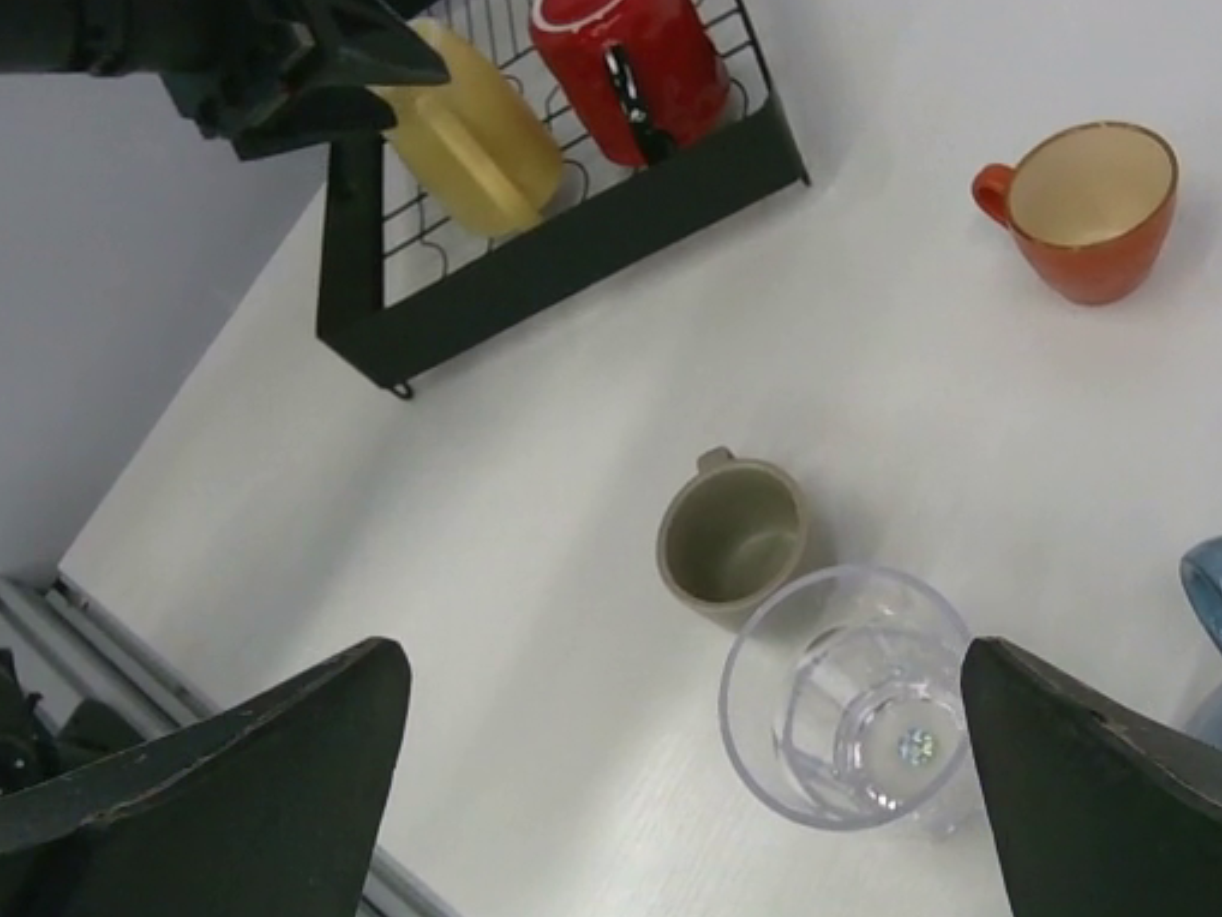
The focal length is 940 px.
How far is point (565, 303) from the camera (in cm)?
55.7
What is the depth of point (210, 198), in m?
0.746
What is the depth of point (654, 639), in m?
0.432
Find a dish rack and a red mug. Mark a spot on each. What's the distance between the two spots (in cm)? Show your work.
Dish rack: pixel (399, 308), depth ≈ 51.1 cm
Red mug: pixel (618, 32), depth ≈ 47.0 cm
Difference across the image ≈ 17.9 cm
Depth difference = 51.1 − 47.0 = 4.1 cm
Distance = √(difference across the image² + depth difference²) = √(17.9² + 4.1²) = 18.4 cm
